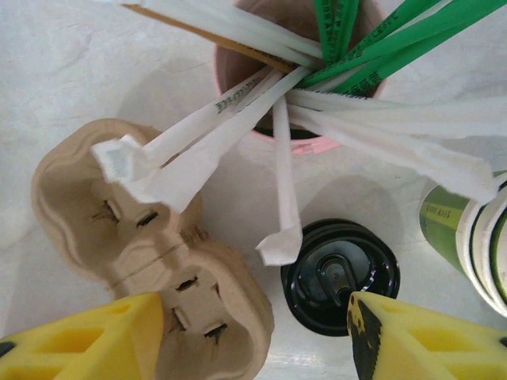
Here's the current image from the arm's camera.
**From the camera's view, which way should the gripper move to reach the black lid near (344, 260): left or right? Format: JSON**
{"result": "right"}

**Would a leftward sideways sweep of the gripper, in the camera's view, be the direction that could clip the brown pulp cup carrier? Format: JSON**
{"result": "yes"}

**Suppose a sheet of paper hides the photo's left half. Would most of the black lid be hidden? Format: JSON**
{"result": "no"}

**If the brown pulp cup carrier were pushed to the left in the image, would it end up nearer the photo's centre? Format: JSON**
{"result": "no"}

